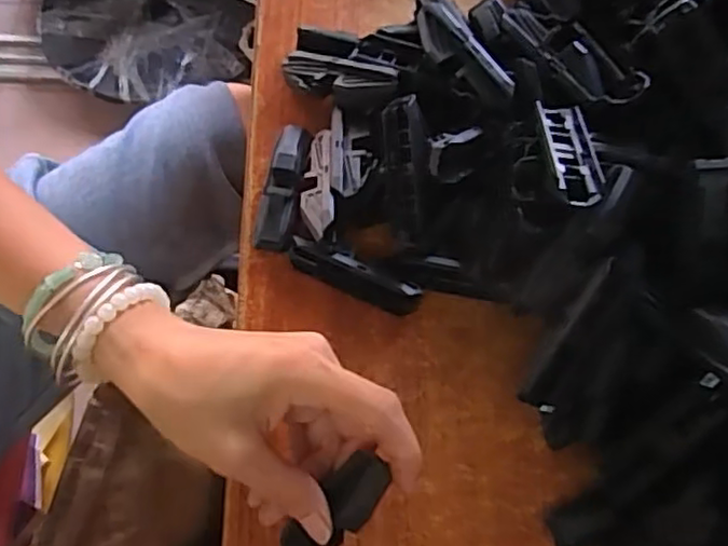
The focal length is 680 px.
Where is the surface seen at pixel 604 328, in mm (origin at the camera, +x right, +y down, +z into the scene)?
(105, 24, 298)

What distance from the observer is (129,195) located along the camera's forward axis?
45.4 cm

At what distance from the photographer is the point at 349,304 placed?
0.363 m

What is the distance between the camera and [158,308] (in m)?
0.312

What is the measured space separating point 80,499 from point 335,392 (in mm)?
369

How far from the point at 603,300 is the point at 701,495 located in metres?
0.091

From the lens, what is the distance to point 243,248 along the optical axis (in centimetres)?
37.3

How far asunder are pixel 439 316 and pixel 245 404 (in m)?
0.131

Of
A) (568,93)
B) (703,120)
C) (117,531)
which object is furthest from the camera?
(117,531)

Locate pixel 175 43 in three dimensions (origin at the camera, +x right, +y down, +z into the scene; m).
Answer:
(-0.290, -0.352, 1.049)

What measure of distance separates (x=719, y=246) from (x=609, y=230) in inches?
1.72

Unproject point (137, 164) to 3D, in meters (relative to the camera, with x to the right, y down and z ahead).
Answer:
(-0.149, -0.071, 0.449)

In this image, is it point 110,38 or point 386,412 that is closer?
point 386,412

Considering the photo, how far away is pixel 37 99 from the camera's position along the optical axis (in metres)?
1.056

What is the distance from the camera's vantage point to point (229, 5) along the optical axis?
1.079 metres

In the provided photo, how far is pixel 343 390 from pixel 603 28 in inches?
9.63

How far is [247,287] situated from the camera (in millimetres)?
366

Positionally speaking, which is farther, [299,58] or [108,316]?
[299,58]

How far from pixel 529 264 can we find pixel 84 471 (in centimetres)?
41.2

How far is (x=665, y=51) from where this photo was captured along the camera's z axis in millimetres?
330

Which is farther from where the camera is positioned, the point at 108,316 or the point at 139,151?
the point at 139,151

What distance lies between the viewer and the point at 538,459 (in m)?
0.341

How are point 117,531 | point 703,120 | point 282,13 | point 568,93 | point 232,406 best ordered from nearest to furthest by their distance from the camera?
point 232,406 < point 703,120 < point 568,93 < point 282,13 < point 117,531
